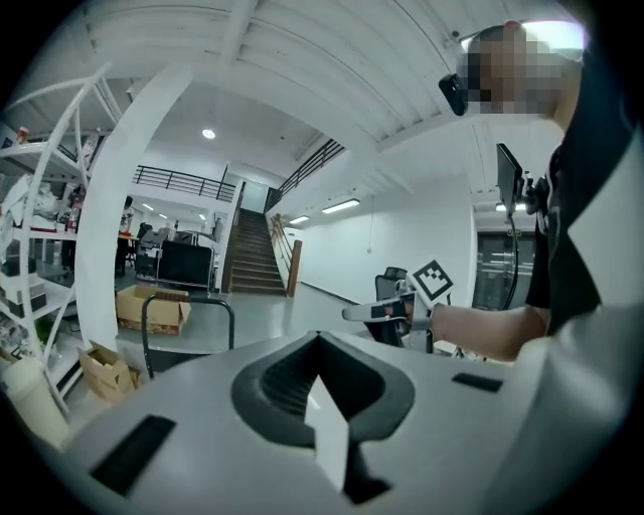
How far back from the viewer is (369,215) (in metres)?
3.341

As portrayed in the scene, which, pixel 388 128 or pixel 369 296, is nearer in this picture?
pixel 388 128

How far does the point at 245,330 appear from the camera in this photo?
144.1cm

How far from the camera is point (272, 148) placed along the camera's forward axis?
558.4cm

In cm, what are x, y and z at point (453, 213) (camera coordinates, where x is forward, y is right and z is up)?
(189.1, 208.7, 70.6)

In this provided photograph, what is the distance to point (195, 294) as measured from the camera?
1.940 metres

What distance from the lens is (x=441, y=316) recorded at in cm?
19.1

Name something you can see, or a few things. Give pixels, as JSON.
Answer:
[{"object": "cart handle", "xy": [204, 300]}]

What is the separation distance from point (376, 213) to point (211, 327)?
3.468 metres

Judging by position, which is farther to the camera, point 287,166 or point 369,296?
point 287,166

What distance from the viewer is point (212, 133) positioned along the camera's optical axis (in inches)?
154.68

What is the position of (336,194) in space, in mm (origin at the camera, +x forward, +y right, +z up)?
(3553, 395, 1572)

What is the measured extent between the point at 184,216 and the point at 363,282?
7.586 metres

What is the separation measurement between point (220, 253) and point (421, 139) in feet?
11.403

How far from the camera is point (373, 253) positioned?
123.08 inches

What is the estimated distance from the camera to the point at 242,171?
21.625 ft

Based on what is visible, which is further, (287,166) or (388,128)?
(287,166)

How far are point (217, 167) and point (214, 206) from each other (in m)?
1.995
